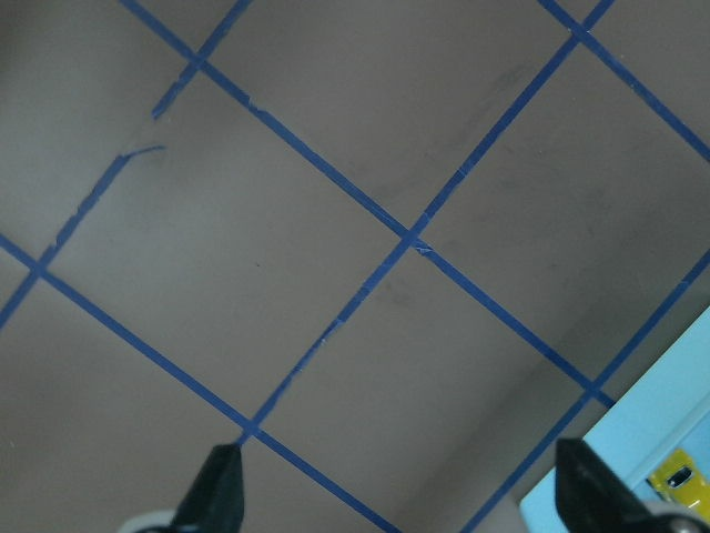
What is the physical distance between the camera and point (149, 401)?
49.8 cm

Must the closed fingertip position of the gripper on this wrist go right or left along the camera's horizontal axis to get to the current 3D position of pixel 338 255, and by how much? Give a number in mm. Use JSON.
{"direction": "left", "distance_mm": 32}

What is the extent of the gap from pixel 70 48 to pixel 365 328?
36.6 cm

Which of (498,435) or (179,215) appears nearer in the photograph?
(179,215)

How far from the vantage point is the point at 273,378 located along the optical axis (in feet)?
1.637

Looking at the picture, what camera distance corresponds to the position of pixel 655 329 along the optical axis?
1.656ft

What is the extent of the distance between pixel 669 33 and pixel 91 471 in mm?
689

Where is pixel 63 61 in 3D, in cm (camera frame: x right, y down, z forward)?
(-26.4, -17.9, 45.2)

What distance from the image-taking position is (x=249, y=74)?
0.459 m

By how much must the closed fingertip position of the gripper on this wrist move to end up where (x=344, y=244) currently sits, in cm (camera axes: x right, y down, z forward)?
(-2.7, -7.7, 32.4)

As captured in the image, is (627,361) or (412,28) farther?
(627,361)

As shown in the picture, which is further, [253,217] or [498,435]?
[498,435]

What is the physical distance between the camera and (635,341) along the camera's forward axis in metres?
0.506

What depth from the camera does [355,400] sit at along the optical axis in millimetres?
505

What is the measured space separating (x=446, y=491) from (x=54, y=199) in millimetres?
471

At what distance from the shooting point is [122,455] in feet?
1.654

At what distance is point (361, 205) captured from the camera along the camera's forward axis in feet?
1.570

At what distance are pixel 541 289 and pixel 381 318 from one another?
15.8 cm

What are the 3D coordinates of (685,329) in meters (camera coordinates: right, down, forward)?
(0.320, 0.065, 0.506)

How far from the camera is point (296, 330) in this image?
49.3cm

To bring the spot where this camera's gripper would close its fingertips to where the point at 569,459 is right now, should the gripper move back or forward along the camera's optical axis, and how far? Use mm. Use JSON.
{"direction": "back", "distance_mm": 24}

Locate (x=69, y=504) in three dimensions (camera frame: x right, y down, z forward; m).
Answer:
(-0.293, 0.242, 0.510)

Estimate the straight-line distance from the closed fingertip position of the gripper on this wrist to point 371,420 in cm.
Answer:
36.1

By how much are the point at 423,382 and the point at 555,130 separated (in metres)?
0.269

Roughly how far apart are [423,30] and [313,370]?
0.331 m
